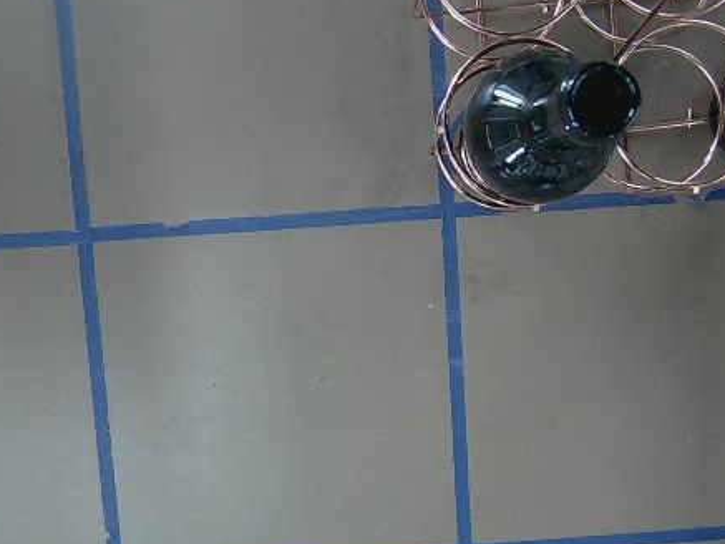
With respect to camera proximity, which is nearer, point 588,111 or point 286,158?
point 588,111

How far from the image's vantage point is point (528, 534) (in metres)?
0.530

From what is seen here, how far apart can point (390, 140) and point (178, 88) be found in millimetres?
144

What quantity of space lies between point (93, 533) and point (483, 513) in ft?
0.894

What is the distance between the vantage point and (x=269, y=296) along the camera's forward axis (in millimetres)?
525

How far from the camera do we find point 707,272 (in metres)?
0.511

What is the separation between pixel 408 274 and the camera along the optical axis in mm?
520

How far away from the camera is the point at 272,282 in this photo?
524mm

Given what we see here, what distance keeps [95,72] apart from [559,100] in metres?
0.358

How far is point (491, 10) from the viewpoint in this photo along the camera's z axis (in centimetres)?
50.3

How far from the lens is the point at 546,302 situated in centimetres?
51.7

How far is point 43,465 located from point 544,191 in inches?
15.62

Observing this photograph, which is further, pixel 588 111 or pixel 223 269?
pixel 223 269

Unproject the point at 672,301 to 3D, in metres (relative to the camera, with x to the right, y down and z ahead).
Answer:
(0.212, 0.020, 0.513)

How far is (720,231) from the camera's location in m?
0.508

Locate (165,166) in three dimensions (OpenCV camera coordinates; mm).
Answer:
(-131, -70, 522)

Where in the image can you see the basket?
(651, 0)
